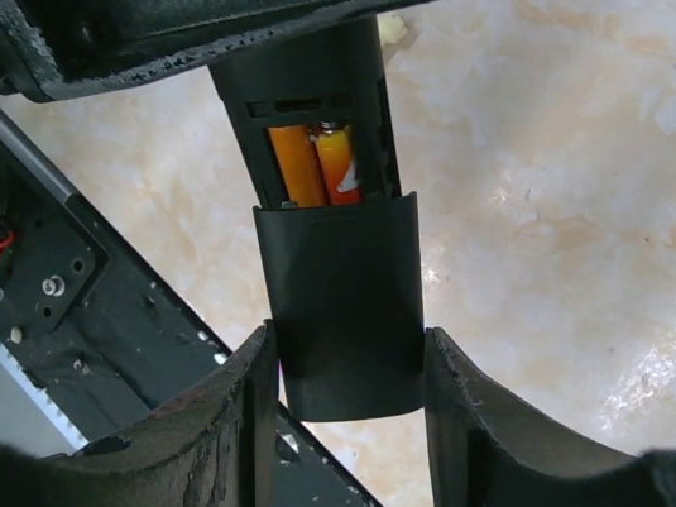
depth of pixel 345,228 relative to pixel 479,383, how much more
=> 2.5 cm
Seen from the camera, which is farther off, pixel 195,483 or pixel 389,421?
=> pixel 389,421
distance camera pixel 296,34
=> 10.1 cm
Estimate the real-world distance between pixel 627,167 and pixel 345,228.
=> 18.5 cm
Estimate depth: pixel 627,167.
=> 24.8 cm
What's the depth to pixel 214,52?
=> 10.1 cm
